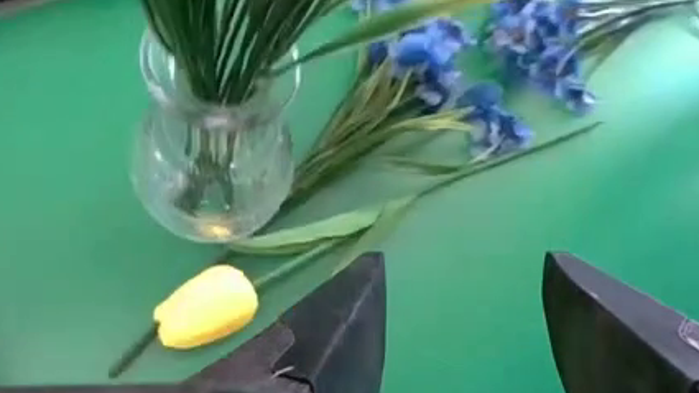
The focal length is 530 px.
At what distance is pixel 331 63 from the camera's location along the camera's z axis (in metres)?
0.351

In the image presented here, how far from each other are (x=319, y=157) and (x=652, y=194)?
0.867ft

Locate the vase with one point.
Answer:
(214, 155)

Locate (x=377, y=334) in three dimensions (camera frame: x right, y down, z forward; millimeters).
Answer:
(5, 24, 92)

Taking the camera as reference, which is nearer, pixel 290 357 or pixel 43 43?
pixel 290 357

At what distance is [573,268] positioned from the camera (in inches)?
3.54

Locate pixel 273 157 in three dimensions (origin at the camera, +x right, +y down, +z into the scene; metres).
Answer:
(-0.034, -0.018, 0.251)

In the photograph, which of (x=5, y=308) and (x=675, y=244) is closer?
(x=5, y=308)

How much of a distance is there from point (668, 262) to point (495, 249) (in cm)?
14.9

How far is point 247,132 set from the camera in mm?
209

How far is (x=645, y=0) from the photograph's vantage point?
0.458m

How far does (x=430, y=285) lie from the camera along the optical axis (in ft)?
1.041

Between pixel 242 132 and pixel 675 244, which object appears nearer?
pixel 242 132

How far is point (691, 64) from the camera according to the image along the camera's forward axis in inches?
17.90

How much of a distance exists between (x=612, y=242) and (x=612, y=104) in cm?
12.1

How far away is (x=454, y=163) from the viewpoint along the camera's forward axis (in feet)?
1.135

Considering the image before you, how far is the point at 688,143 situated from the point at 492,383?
0.280m

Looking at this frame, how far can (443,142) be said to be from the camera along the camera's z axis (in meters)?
0.348
